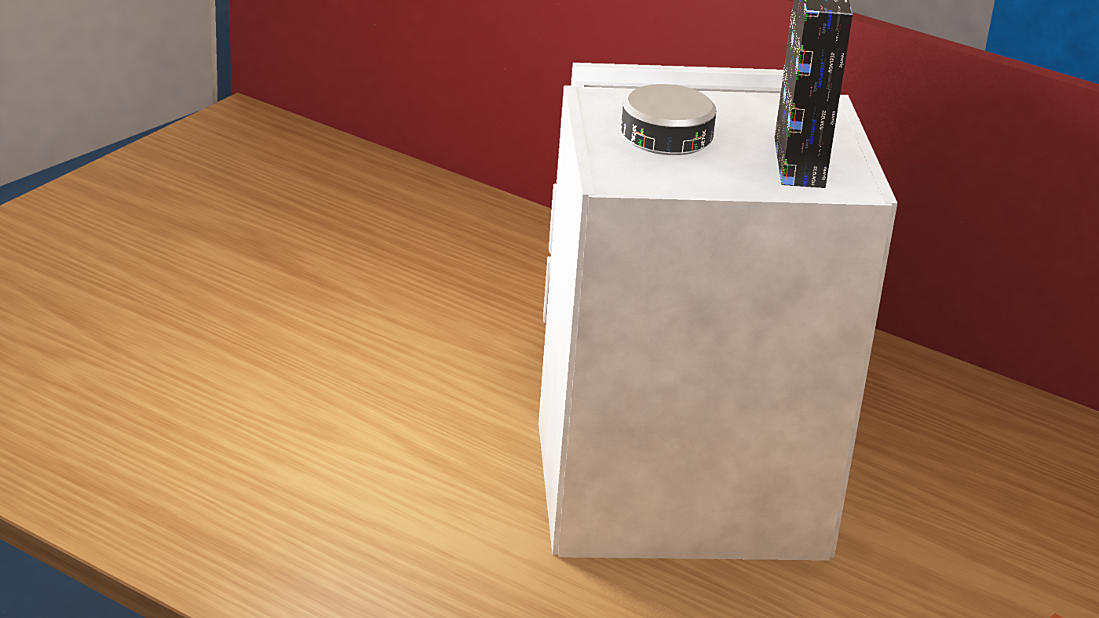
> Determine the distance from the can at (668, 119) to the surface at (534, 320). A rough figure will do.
~0.6 m
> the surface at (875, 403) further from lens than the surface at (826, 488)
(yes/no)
yes
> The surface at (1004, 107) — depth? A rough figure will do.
~2.1 m
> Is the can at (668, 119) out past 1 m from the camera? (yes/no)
yes
